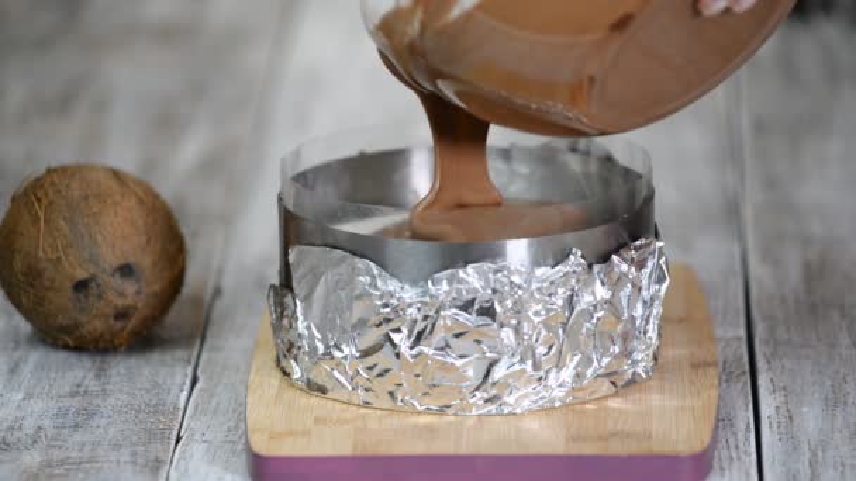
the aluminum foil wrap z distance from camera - 1.033 m
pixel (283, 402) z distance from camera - 1.064 m
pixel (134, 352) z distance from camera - 1.187 m
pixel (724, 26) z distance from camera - 0.992 m
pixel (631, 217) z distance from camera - 1.077 m
